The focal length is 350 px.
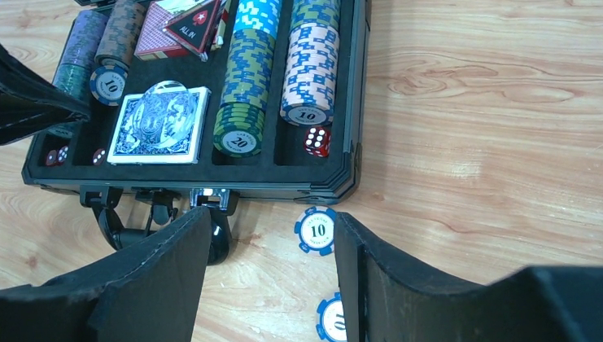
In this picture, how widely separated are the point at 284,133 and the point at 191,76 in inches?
4.20

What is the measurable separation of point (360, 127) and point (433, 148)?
5.8cm

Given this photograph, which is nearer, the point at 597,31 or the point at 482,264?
the point at 482,264

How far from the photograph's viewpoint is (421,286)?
0.070 m

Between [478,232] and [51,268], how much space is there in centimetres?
40.5

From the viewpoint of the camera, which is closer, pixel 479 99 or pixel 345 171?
pixel 345 171

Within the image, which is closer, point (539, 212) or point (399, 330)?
point (399, 330)

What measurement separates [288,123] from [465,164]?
0.444 ft

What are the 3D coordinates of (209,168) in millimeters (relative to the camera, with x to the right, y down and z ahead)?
(-71, -2, 265)

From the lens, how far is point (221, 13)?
0.996 ft

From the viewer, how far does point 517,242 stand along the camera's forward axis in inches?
9.39

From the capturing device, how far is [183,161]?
27.0 cm

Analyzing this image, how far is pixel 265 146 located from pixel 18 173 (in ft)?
1.198

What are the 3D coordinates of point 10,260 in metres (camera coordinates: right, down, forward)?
(-0.328, 0.101, 0.374)

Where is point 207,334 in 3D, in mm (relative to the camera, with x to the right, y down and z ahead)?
(-77, 134, 281)

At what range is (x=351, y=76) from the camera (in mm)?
254

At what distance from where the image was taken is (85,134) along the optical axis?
33.1cm

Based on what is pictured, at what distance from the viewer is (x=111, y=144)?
29.9cm

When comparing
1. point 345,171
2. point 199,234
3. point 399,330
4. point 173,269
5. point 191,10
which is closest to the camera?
point 399,330

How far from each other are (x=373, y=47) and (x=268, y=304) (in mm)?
239

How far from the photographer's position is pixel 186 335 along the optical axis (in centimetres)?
11.2

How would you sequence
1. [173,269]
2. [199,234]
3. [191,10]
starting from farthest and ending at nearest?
[191,10], [199,234], [173,269]

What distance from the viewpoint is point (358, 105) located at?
0.878 feet
